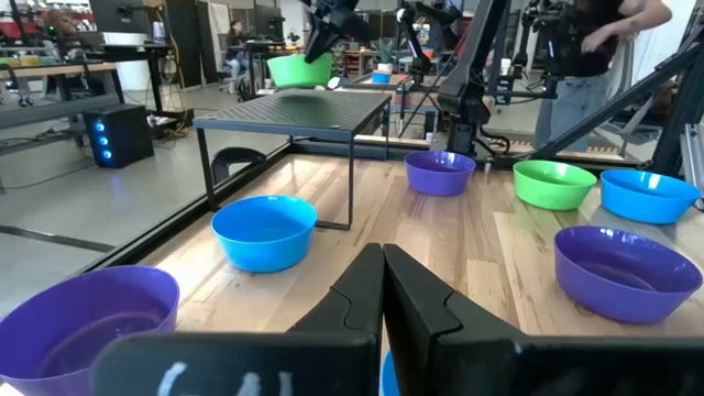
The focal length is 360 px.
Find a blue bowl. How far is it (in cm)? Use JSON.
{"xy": [262, 224], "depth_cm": 46.0}
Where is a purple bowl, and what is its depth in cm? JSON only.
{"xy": [605, 252], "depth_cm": 39.5}
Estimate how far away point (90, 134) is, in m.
3.097
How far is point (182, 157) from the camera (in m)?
3.460
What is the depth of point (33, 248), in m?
2.003
